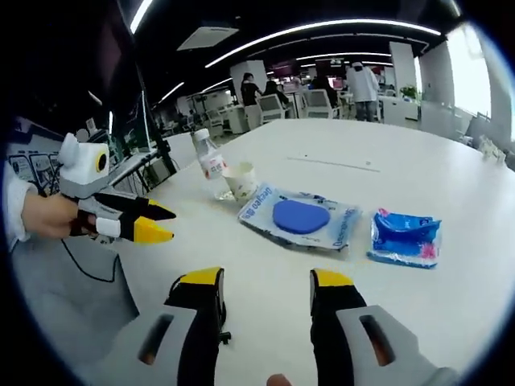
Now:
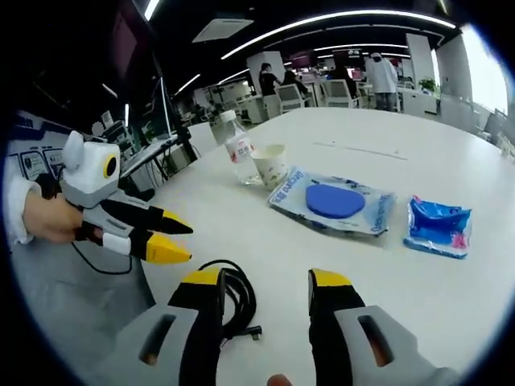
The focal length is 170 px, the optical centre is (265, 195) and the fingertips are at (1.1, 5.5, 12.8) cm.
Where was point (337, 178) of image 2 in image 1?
[304, 194]
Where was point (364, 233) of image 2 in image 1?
[326, 248]
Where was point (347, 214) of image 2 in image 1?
[311, 229]
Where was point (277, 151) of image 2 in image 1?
[246, 169]
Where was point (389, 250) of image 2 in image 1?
[352, 263]
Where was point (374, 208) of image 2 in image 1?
[338, 223]
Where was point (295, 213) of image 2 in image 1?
[262, 229]
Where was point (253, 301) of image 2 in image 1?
[224, 310]
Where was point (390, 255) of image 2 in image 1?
[352, 268]
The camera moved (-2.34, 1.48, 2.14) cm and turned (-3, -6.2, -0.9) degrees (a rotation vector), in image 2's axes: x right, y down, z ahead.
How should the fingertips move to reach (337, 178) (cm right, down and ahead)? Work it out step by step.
In image 1: (304, 194)
Lens distortion: too large to triangulate
Estimated depth ≈ 31.7 cm
Right of the camera ≈ 14.5 cm
Down from the camera ≈ -3.2 cm
Offset = (right, down, depth) - fingertips = (14.5, -3.2, 31.7) - (1.1, 5.5, 12.8) = (13.4, -8.7, 18.9) cm
Between the fingers? no
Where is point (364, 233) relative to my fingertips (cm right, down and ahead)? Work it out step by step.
In image 1: (326, 248)
Lens distortion: too large to triangulate
Estimated depth ≈ 19.8 cm
Right of the camera ≈ 13.6 cm
Down from the camera ≈ 5.2 cm
Offset = (right, down, depth) - fingertips = (13.6, 5.2, 19.8) - (1.1, 5.5, 12.8) = (12.5, -0.3, 7.0) cm
Between the fingers? no
